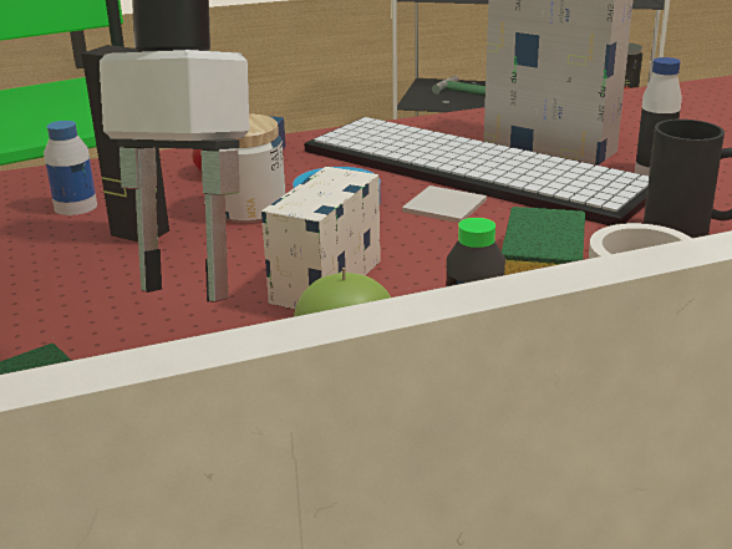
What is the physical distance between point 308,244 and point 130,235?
0.26 metres

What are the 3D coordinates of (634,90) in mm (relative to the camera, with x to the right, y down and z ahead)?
(416, -286, 1446)

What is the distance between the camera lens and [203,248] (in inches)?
38.12

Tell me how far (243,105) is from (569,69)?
61.4cm

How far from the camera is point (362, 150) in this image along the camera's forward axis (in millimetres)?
1175

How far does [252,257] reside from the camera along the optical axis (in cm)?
94.7

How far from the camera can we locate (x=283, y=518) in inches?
12.53

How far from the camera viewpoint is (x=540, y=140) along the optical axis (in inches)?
46.89

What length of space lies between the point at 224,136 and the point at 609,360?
0.36 meters

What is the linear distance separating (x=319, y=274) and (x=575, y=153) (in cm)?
48.7

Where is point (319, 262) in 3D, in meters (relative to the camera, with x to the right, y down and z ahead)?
(-0.040, -0.011, 0.813)

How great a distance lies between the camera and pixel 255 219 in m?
1.02

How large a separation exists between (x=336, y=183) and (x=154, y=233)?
23.9 cm

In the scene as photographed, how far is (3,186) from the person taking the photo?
1136mm

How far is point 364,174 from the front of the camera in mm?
888

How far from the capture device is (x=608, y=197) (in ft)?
3.35

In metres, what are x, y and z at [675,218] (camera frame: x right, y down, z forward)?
(0.310, -0.056, 0.933)

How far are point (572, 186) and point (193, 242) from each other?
0.42 m
